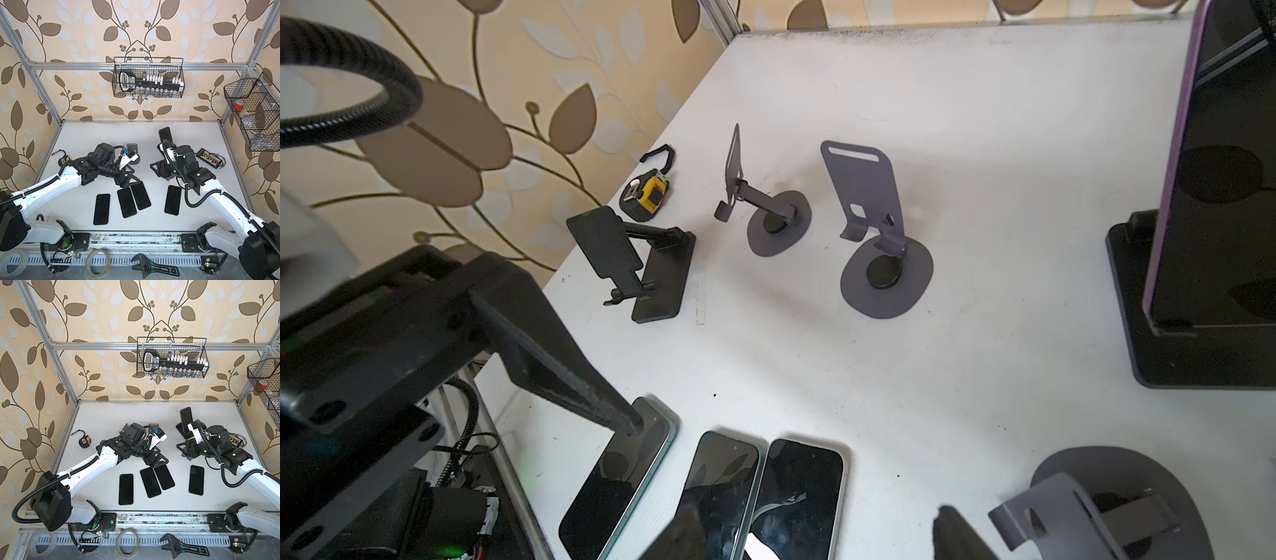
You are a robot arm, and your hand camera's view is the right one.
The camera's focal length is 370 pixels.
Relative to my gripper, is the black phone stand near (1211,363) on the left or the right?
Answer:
Right.
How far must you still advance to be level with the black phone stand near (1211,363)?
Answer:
12.0 centimeters.
